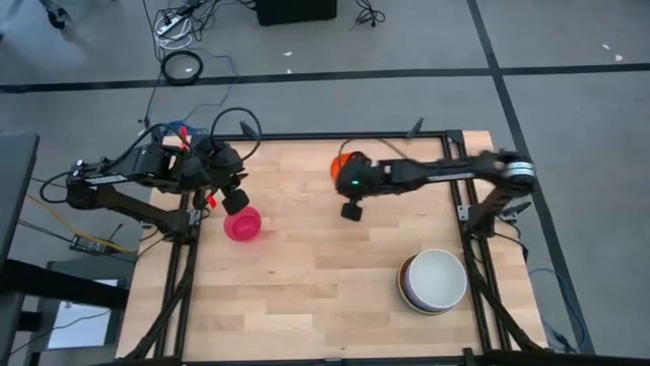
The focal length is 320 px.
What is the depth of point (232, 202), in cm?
71.4
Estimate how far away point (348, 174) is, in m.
0.779
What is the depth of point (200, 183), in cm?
60.6
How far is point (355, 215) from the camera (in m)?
0.888
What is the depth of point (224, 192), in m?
0.729
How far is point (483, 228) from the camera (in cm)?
91.0
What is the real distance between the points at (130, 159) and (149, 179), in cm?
6.3
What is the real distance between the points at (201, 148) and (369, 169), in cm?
39.2
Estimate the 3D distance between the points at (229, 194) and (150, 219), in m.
0.282
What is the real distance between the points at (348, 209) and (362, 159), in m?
0.150
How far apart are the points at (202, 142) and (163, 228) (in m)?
0.310
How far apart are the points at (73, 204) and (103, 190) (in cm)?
6.4
